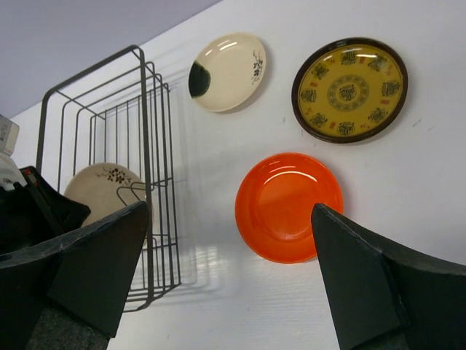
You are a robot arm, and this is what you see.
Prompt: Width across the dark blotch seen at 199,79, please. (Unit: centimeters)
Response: 4 centimeters

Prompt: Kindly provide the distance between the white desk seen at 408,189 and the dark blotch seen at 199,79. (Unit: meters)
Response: 0.38 meters

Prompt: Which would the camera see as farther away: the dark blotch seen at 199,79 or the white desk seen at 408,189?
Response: the dark blotch

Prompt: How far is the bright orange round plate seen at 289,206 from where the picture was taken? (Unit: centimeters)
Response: 40 centimeters

